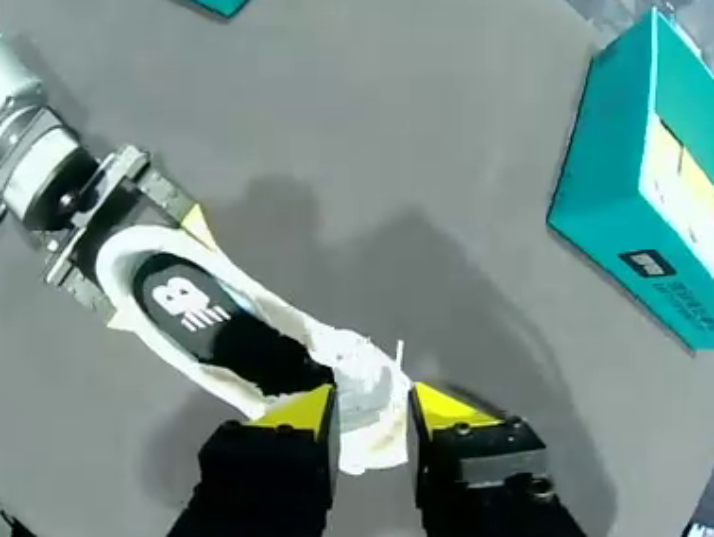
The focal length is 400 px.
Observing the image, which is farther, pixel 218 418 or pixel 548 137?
pixel 548 137

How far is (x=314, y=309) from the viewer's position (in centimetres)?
35.0

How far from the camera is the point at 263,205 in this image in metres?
0.348

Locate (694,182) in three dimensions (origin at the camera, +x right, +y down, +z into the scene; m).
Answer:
(0.549, -0.131, 0.471)

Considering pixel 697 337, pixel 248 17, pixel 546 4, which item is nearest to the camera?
pixel 248 17

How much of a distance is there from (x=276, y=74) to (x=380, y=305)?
246 mm

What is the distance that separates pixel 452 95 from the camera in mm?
396

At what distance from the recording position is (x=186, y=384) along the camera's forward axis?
1.054ft

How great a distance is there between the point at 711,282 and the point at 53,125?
59.6 centimetres

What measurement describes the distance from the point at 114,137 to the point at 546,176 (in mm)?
461

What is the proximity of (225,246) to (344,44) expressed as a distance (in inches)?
9.53

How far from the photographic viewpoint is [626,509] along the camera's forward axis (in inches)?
15.97

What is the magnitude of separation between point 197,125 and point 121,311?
0.190 meters

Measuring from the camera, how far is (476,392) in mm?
374

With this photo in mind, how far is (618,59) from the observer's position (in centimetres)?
37.4

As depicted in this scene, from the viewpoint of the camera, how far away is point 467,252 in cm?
38.3

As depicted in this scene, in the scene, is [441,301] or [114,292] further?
[441,301]

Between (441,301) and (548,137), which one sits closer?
(441,301)

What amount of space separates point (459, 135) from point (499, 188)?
0.229 feet

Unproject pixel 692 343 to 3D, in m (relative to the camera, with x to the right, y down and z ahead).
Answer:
(0.489, 0.120, 0.429)

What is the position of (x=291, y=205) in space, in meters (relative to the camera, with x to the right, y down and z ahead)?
(-0.059, -0.056, 0.353)

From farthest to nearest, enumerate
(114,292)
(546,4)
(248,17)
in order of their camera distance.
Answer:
(546,4), (248,17), (114,292)

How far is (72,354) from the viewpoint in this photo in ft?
0.984
